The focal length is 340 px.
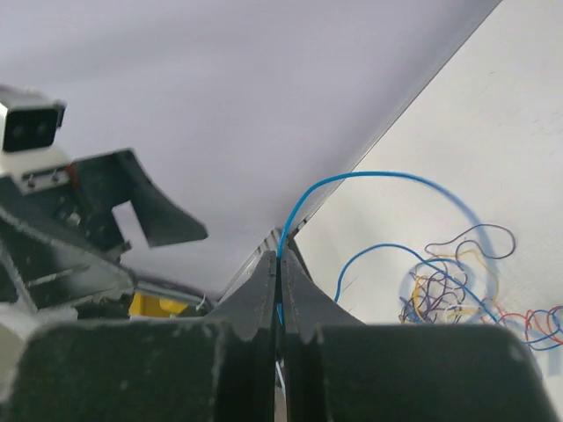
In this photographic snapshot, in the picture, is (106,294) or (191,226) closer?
(106,294)

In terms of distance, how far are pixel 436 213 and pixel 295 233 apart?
364 millimetres

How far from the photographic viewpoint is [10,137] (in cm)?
25.5

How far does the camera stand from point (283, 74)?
0.652 m

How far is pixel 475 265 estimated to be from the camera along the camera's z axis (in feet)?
1.544

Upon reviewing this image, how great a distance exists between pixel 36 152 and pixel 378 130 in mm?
660

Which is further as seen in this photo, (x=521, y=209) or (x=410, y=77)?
(x=410, y=77)

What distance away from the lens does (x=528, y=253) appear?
42.7 cm

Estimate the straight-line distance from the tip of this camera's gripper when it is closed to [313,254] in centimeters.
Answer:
59.9

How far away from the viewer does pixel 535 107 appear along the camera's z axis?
48.5 centimetres

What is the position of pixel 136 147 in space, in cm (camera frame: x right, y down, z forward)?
(-28.0, -13.1, 65.6)

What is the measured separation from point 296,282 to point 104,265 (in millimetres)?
174

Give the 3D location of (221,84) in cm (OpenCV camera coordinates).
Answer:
(-11.3, -24.1, 63.1)

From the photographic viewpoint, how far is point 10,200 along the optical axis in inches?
8.86

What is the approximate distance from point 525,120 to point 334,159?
39.2cm

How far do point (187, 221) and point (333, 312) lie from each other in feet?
0.827

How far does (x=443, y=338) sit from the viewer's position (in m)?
0.032

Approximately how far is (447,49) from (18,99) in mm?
744

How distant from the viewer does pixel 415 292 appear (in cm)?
52.4

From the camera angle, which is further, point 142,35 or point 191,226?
point 142,35

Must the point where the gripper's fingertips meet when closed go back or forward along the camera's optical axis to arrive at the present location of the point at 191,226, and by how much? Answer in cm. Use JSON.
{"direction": "forward", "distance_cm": 16.3}

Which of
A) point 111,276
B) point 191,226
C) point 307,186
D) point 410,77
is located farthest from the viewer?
point 307,186

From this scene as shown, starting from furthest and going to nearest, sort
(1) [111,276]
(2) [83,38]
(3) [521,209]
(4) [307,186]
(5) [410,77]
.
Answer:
(4) [307,186] > (5) [410,77] > (2) [83,38] > (3) [521,209] > (1) [111,276]

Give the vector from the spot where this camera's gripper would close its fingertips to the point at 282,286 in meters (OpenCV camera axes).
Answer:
(0.001, 0.003, -0.048)

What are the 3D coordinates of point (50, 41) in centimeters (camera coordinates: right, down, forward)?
(-35.4, -26.6, 51.9)

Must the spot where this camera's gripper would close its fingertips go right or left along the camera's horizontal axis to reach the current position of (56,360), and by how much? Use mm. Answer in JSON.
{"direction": "left", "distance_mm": 20}

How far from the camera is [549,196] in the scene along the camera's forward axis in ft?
1.414
